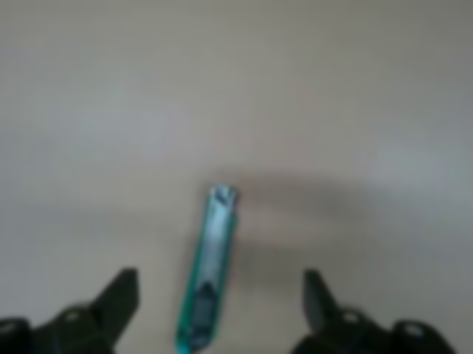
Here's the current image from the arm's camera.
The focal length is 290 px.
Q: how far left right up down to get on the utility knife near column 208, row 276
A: left 23 mm, down 58 mm
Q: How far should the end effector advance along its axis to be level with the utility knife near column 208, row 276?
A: 115 mm
